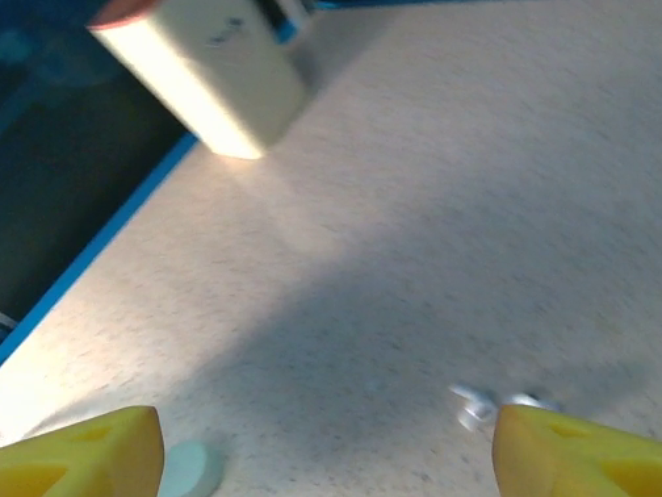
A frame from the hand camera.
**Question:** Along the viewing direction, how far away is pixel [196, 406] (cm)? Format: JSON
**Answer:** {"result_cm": 42.9}

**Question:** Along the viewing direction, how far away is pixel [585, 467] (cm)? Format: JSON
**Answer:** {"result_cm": 6.8}

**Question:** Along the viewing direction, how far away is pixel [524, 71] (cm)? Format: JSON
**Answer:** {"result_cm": 47.0}

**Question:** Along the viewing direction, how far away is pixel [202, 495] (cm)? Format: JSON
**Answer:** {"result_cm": 36.6}

